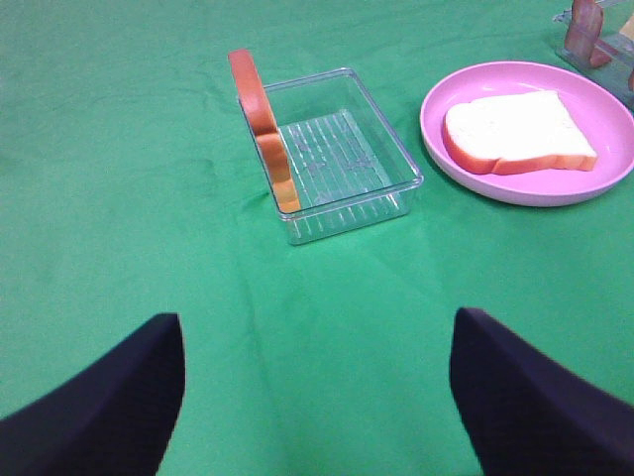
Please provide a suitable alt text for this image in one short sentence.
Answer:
A wire rack and a pink plate with a bread-like slice rest on a green surface.
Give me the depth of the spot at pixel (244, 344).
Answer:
It's 15.2 in away.
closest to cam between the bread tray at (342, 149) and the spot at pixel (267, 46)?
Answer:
Pretty sure it's the bread tray at (342, 149).
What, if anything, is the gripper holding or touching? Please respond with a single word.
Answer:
Nothing
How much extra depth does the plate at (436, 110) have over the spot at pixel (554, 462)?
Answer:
The plate at (436, 110) sits 18.2 in further back.
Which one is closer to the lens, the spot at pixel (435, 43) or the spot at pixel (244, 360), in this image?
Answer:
The spot at pixel (244, 360) is closer.
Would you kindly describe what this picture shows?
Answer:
The picture shows a green surface bearing a wire rack with an upright brown-edged slab inside it and a pink plate holding a white slice with a brown edge, with dark gripper fingers visible near the bottom.
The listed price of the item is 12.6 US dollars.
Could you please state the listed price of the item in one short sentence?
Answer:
The listed price is 12.6 US dollars.
